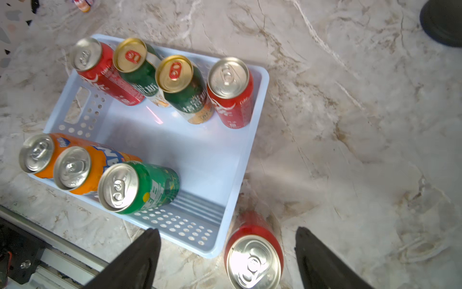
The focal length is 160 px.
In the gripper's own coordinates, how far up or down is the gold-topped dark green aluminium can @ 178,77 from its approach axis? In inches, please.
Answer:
Shift 2.5 inches up.
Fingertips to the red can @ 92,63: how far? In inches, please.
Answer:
About 12.0 inches.
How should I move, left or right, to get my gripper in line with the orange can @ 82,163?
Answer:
Looks like left.
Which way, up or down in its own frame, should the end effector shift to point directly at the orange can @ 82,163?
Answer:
For pointing at the orange can @ 82,163, the required vertical shift in the tool frame is down.
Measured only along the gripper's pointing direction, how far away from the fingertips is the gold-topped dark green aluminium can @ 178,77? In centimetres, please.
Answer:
Around 17.1 centimetres forward.
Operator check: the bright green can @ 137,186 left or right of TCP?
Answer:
Left, as far as I can tell.
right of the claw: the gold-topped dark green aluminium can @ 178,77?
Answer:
no
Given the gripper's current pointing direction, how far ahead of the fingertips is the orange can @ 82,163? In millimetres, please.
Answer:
Looks like 116 millimetres.
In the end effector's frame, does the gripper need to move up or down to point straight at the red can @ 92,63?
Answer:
To aim directly at the red can @ 92,63, the end effector must shift, in its own frame, up.
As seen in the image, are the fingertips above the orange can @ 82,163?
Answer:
No.
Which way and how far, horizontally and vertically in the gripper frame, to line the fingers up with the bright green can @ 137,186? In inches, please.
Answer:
Move the gripper 4.4 inches left and 1.7 inches down.
